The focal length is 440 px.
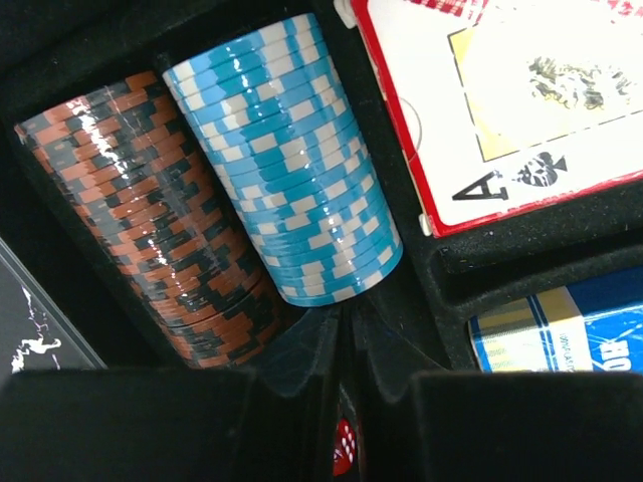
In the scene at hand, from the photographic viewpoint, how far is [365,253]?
11.2 cm

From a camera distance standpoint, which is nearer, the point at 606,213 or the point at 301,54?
the point at 301,54

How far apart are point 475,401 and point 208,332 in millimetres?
107

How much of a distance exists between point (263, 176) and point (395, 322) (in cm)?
4.7

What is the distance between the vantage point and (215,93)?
0.313ft

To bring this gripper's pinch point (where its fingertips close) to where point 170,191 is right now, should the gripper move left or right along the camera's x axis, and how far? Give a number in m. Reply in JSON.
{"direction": "left", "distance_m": 0.047}

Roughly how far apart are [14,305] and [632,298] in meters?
0.253

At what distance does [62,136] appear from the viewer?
0.352 feet

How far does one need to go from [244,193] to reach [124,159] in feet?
0.104

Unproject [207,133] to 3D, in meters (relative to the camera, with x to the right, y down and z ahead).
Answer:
(-0.026, -0.025, 0.103)

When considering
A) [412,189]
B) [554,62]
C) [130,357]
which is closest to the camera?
[554,62]

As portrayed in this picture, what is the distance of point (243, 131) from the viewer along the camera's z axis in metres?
0.098

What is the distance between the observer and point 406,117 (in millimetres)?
104

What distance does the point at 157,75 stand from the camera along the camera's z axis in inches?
4.52

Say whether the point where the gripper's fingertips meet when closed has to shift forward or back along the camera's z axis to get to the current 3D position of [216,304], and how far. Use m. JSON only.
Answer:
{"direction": "back", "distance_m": 0.020}

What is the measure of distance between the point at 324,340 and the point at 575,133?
0.077 meters

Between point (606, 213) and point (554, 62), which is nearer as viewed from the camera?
point (554, 62)

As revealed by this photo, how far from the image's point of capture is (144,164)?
113mm

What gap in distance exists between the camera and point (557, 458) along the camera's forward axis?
0.029 metres

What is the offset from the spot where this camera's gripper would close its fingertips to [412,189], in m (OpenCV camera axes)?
(0.018, -0.034, -0.029)

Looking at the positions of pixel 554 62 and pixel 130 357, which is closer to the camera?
pixel 554 62

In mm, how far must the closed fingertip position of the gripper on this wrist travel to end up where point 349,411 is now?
51

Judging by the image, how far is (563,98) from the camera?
95 mm

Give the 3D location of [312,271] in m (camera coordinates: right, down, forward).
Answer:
(-0.002, 0.008, 0.112)

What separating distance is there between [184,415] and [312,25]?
88mm

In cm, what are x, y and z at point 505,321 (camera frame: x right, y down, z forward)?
(5.6, 2.5, 12.8)

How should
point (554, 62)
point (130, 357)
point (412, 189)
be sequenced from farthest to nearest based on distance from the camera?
point (130, 357)
point (412, 189)
point (554, 62)
